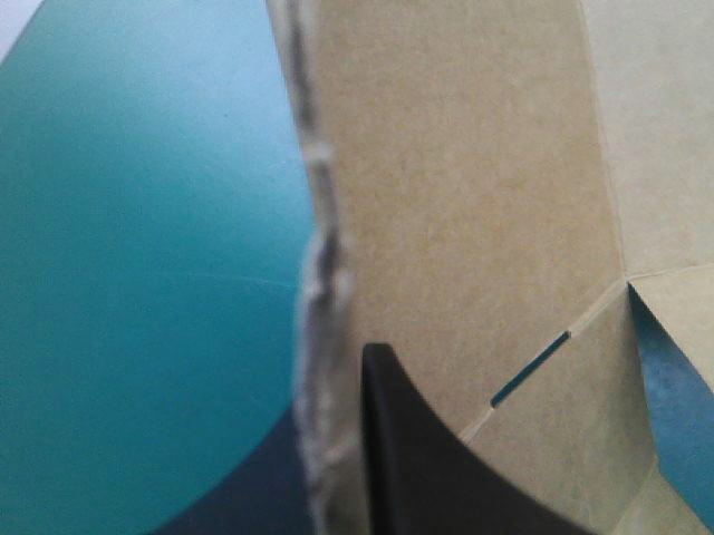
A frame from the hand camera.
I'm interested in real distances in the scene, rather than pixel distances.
Pixel [290, 475] and pixel [79, 253] sit about 37 cm from each other.
The estimated depth of pixel [124, 418] from the camera is 38 cm.
As the crow flies, pixel [142, 435] to pixel [181, 304] is 9 cm.
Out of pixel [176, 237] and pixel [290, 475], closest to the camera is pixel [290, 475].
The image puts pixel [131, 465] at a depth of 37 cm.
Pixel [181, 304] lies at roughly 37 cm from the camera.
The z-distance from the camera to pixel [79, 253] is 39 cm.
